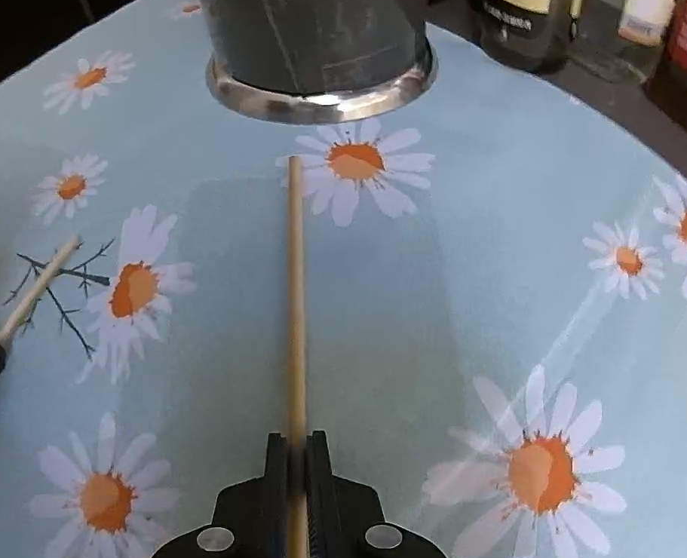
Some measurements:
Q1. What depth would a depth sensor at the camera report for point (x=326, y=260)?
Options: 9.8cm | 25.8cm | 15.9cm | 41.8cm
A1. 15.9cm

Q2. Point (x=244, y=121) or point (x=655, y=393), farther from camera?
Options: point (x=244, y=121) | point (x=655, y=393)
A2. point (x=244, y=121)

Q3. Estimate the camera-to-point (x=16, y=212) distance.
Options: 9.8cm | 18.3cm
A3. 18.3cm

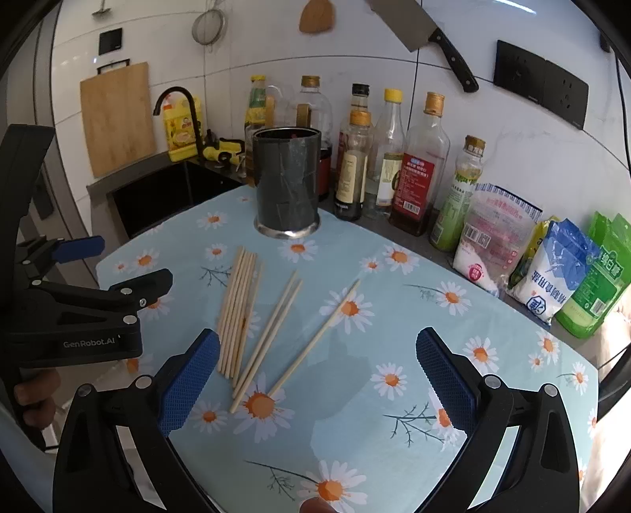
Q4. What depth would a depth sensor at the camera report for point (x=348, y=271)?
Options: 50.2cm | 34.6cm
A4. 34.6cm

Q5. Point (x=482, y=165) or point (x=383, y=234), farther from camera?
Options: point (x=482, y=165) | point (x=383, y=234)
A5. point (x=383, y=234)

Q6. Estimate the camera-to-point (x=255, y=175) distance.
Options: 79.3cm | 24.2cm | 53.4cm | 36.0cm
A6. 36.0cm

